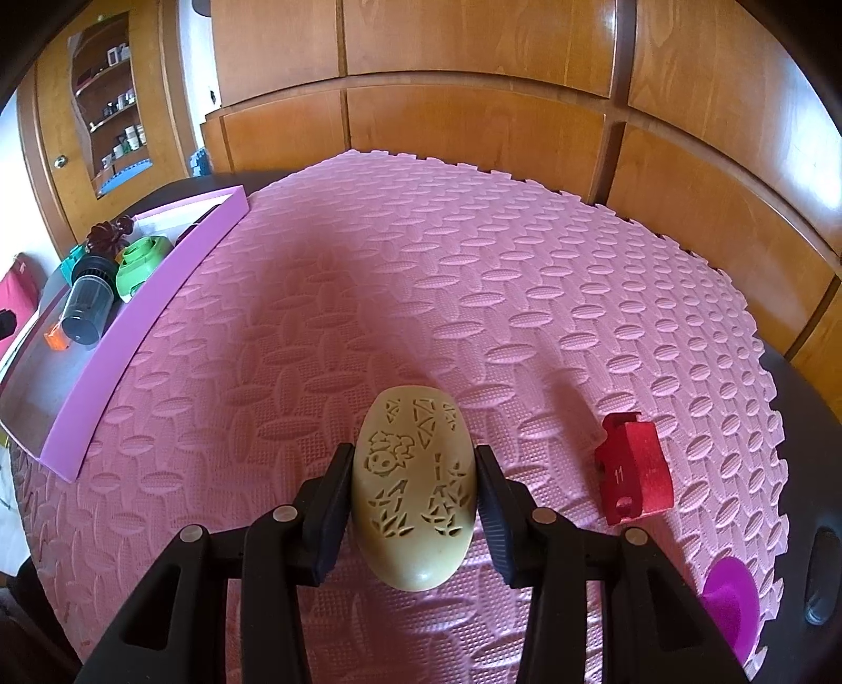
Q1. Tell me how wide the beige oval stone is. Answer in inches. Digits only.
A1. 1.6

Q2. Can you tell how far the red block is from the camera? Answer in inches. Digits only.
A2. 3.6

Q3. Please report the distance between the lens and the beige oval stone. Answer in inches. Digits only.
A3. 3.6

Q4. In this picture, how far from the camera is the pink mat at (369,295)? Answer in inches. Digits only.
A4. 7.5

